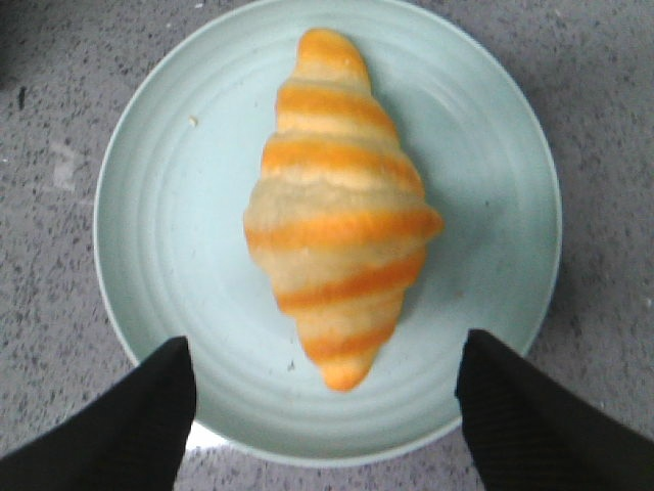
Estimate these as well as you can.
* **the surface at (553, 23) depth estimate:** 25 centimeters
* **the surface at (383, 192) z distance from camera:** 20 centimeters
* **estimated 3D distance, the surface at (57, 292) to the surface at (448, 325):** 19 centimeters
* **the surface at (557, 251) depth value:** 21 centimeters
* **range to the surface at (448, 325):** 23 centimeters
